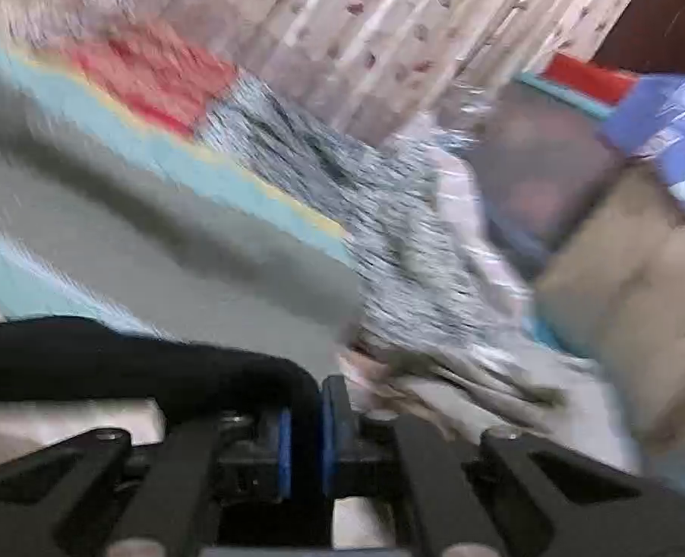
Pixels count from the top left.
Query: Depth estimate for the point at (x=381, y=60), please. [centimeters]
Result: 129.9 centimeters
Query: Which lies at a shorter distance from the camera: the point at (x=584, y=97) or the point at (x=222, y=185)?
Result: The point at (x=222, y=185)
Query: please estimate depth for the point at (x=0, y=49)
[centimeters]
Result: 53.7 centimeters
Query: How far is the point at (x=238, y=308) from me, looking through this camera? [centimeters]
Result: 59.1 centimeters
Query: Which one is farther, camera-wise: the point at (x=587, y=156) or the point at (x=236, y=204)?
Result: The point at (x=587, y=156)
